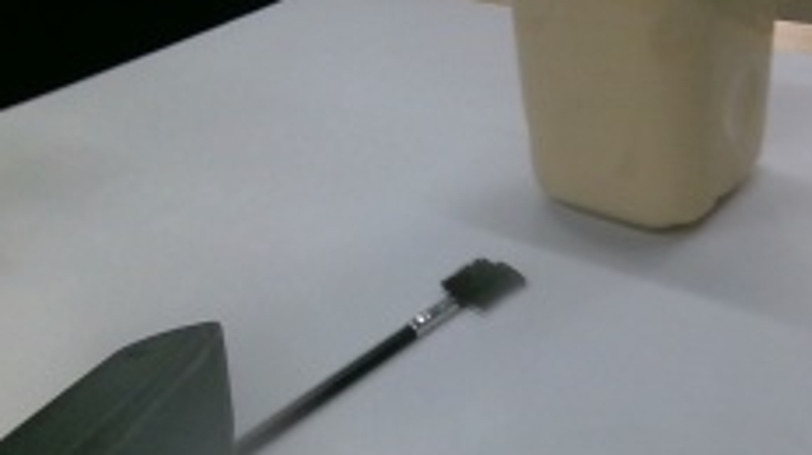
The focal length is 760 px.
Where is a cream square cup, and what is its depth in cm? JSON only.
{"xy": [645, 22], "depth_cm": 25.2}
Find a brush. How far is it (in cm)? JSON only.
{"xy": [484, 278], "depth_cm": 29.9}
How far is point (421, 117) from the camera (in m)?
0.430
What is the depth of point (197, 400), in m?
0.081
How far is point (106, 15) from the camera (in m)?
0.878
